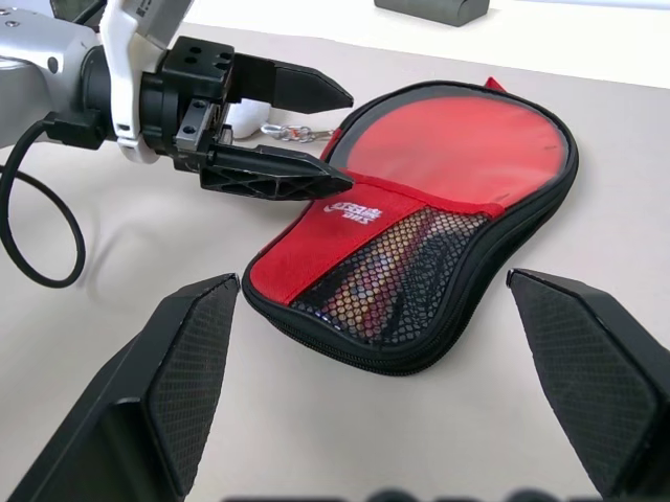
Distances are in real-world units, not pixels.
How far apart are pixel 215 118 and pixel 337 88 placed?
0.306 ft

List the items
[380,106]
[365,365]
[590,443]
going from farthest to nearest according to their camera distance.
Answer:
[380,106]
[365,365]
[590,443]

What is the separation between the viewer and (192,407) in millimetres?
74

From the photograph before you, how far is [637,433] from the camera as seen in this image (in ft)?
0.20

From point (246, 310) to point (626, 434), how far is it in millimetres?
210

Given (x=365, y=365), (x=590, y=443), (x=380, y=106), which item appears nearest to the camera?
(x=590, y=443)

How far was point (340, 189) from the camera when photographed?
0.851ft

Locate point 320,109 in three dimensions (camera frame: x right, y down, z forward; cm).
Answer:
(-0.5, -10.0, 29.4)

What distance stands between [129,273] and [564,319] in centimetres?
27.3

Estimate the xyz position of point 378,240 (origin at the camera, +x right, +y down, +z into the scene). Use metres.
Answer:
(0.030, -0.006, 0.248)

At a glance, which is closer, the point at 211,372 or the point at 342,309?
the point at 211,372

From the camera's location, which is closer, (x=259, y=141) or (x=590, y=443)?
(x=590, y=443)

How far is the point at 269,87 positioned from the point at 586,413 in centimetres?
26.1

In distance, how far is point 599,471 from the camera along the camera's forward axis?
7.0cm

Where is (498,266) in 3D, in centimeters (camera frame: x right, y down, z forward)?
(10.2, 0.9, 24.9)

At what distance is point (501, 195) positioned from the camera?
271 mm

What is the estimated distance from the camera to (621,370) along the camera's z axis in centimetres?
6.5

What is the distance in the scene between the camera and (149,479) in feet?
0.21

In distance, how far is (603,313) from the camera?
2.86 inches

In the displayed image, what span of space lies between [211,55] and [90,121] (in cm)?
7.5

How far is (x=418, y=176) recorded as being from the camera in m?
0.29

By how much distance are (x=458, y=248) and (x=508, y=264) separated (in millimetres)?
38
